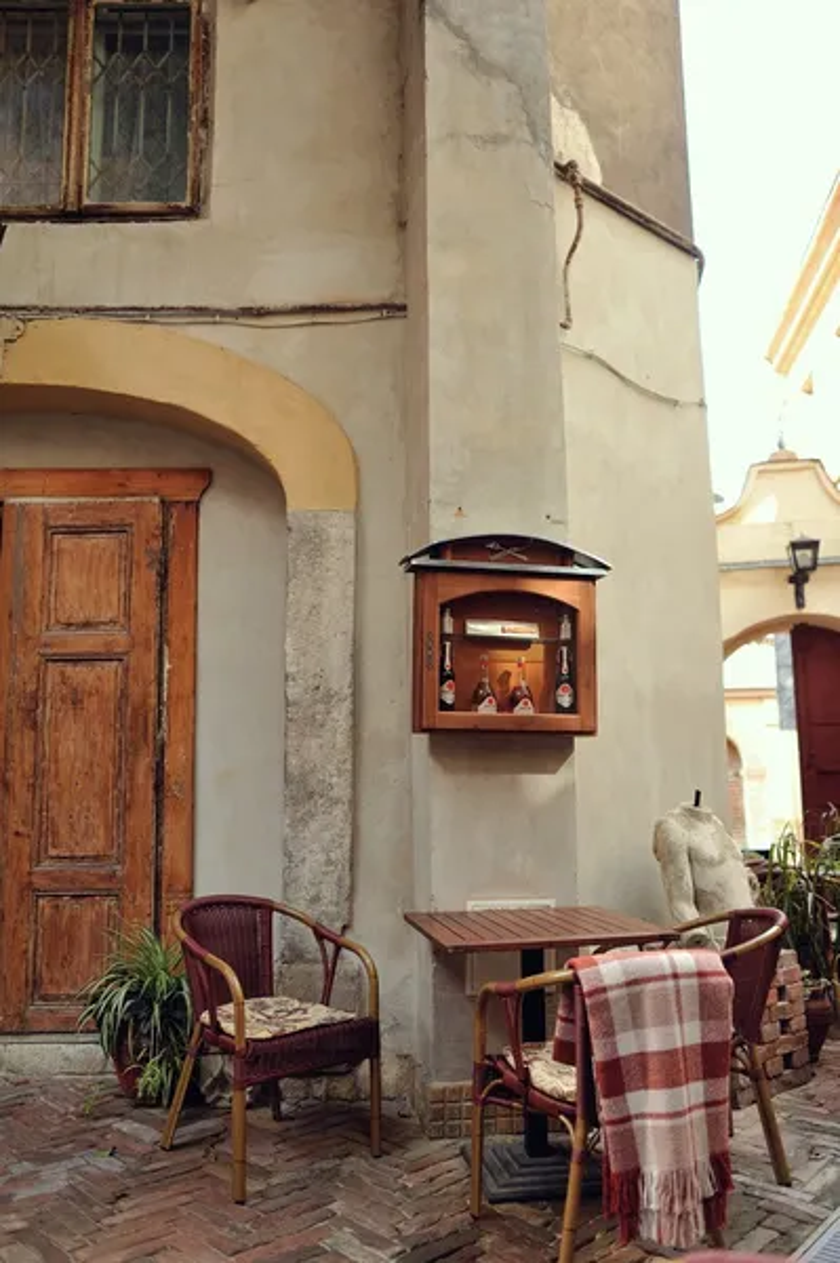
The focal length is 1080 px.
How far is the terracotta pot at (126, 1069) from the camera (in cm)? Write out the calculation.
Endpoints: (120, 1047), (135, 1100)
Actual size ≈ 22.1 cm
Size in the image = √((135 − 120)² + (1100 − 1047)²) = 55 px
Depth = focal length × actual size / size in the image = 1080 × 22.1 / 55 = 434.0 cm
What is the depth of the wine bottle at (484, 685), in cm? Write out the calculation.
Endpoints: (485, 655), (484, 714)
Actual size ≈ 22.6 cm
Size in the image = √((485 − 484)² + (714 − 655)²) = 59 px
Depth = focal length × actual size / size in the image = 1080 × 22.6 / 59 = 413.7 cm
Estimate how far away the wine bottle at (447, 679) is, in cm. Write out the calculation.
Endpoints: (447, 639), (447, 711)
Actual size ≈ 27.0 cm
Size in the image = 711 − 639 = 72 px
Depth = focal length × actual size / size in the image = 1080 × 27.0 / 72 = 405.0 cm
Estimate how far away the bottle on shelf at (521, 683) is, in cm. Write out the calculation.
Endpoints: (519, 658), (525, 715)
Actual size ≈ 22.1 cm
Size in the image = √((525 − 519)² + (715 − 658)²) = 57 px
Depth = focal length × actual size / size in the image = 1080 × 22.1 / 57 = 418.7 cm
